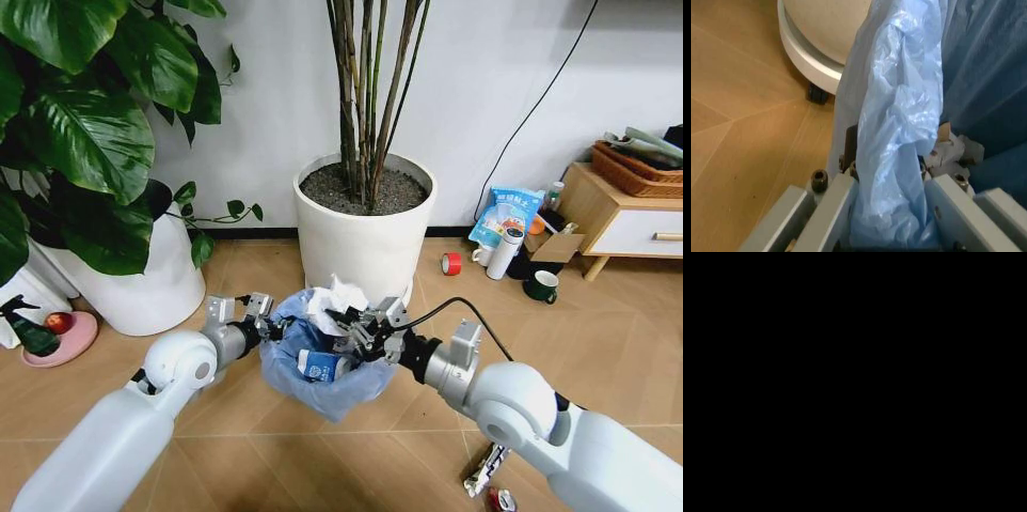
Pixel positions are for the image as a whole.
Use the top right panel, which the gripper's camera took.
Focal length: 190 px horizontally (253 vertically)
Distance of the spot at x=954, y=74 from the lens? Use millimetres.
Around 203 millimetres.
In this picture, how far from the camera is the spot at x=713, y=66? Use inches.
Depth: 19.3 inches.
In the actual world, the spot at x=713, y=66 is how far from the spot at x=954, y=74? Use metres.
About 0.562 metres.
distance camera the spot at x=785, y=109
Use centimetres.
48.7 centimetres, roughly.
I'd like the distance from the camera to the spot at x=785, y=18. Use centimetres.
Around 45.7 centimetres.
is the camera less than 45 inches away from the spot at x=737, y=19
Yep.
